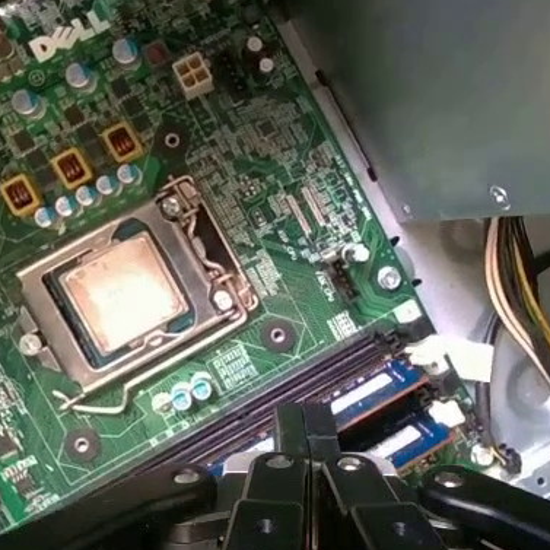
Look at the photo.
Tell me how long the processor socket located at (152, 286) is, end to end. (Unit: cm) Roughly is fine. about 7 cm
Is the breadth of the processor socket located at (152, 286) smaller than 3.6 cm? no
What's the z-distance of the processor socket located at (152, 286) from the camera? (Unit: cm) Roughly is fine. about 19 cm
